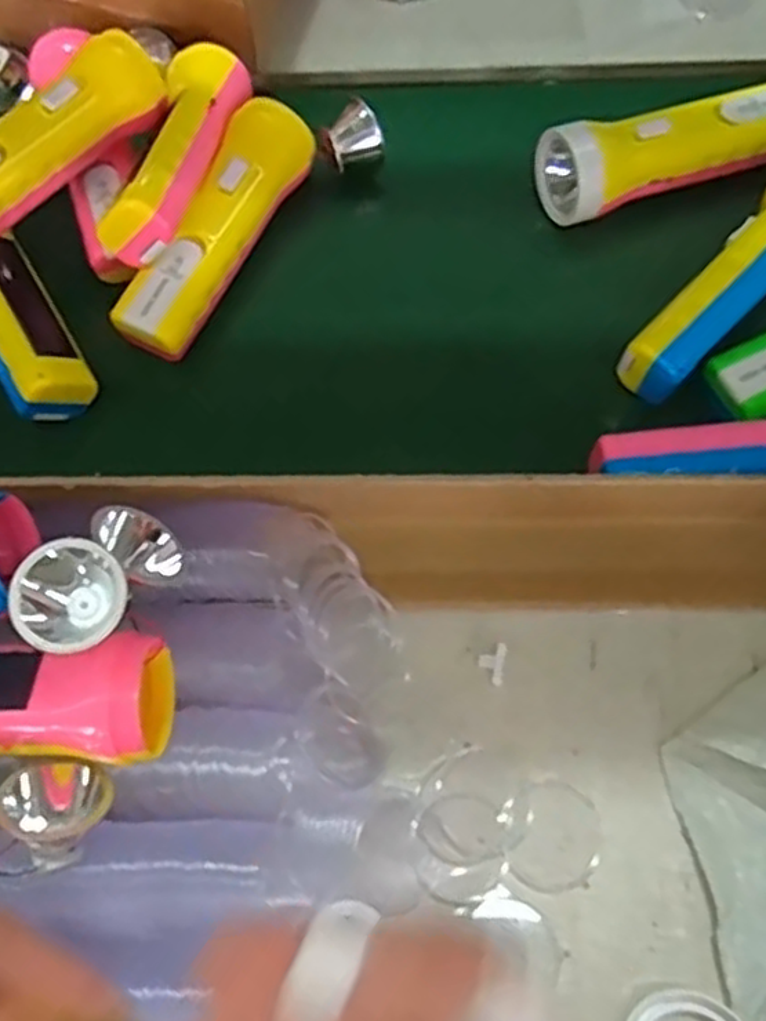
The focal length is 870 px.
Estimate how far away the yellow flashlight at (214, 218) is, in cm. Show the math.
Edge pixels: (290, 108), (142, 349)
Real size ≈ 16.0 cm
Size in pixels = √((290 - 142)² + (349 - 108)²) = 283 px
Depth = focal length × real size / size in pixels = 870 × 16.0 / 283 = 49.2 cm
